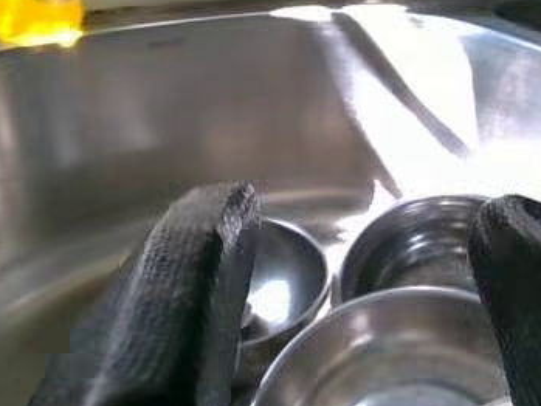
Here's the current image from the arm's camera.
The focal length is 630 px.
Let me know the depth of point <527, 37>. [metres] Leave out the unit.
0.443
Find the distance between point <396, 333> and the camera. [metres] Leave out the unit.
0.412
What distance separates point <96, 265> from the camera? [metres] Leave out the unit.
0.538
From where this photo was taken, how far away is point <28, 276>? [metres] Leave out the unit.
0.515
